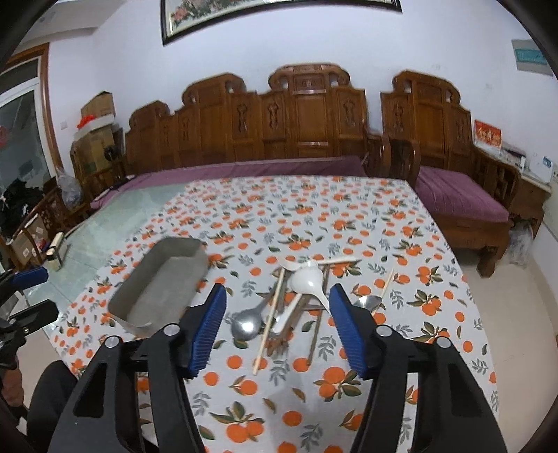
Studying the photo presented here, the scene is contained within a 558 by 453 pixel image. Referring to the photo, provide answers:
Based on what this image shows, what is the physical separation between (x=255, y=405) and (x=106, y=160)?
2.183 meters

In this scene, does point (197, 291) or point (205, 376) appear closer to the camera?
point (205, 376)

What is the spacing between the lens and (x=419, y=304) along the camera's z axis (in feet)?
0.911

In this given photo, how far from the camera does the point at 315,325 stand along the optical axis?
0.284 meters

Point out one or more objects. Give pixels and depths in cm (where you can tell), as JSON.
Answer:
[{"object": "metal spoon", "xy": [248, 322], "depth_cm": 29.8}, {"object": "small block", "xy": [56, 253]}, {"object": "white ceramic spoon", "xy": [310, 282], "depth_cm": 32.5}, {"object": "rectangular metal tray", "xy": [164, 284], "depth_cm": 37.1}]

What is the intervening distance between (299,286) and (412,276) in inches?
8.13

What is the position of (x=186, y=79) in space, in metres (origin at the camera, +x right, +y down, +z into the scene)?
(-0.710, -1.214, 1.240)

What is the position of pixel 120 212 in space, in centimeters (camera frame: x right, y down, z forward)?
(-65.5, -9.4, 71.8)

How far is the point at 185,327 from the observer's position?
0.079m

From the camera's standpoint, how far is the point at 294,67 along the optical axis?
3.491 ft

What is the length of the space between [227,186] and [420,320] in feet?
2.289

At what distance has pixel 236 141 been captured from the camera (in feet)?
4.466

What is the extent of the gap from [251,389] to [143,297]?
27.1cm

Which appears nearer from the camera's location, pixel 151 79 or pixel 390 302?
pixel 390 302

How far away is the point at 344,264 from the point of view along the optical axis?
37.5 centimetres

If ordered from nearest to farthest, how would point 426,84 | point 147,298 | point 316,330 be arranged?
point 316,330 < point 147,298 < point 426,84

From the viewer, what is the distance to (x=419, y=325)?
0.248 metres

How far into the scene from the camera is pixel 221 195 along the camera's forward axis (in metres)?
0.685
